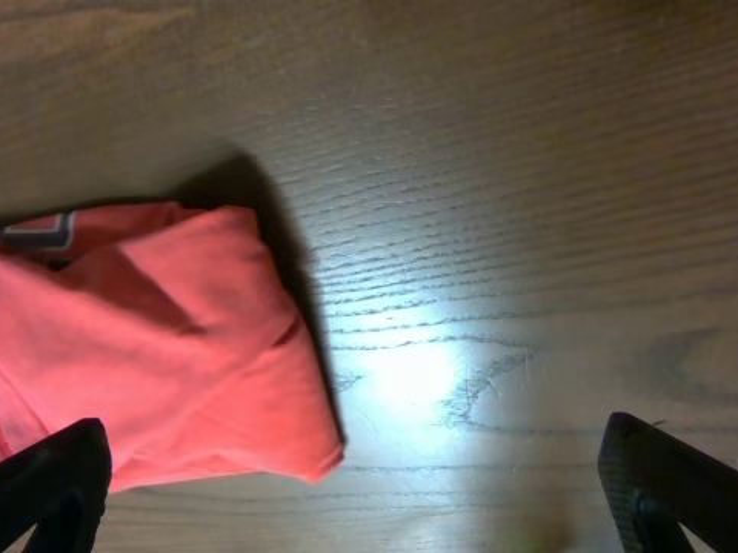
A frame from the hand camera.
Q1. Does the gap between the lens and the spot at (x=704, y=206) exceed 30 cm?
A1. no

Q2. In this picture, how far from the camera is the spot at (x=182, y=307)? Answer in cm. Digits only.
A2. 22

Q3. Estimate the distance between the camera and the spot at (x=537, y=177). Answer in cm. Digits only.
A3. 21

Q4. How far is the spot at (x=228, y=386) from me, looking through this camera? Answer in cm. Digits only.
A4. 23

